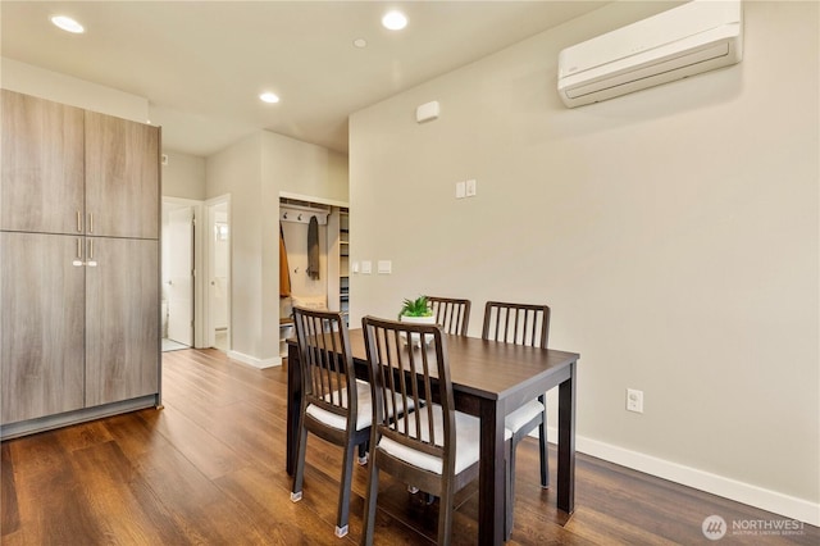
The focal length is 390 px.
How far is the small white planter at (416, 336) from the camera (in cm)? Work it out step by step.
Endpoints: (399, 334), (434, 334)
Actual size ≈ 17.9 cm
Apparent size = 434 − 399 = 35 px
Depth = focal length × actual size ÷ apparent size = 390 × 17.9 ÷ 35 = 199.5 cm
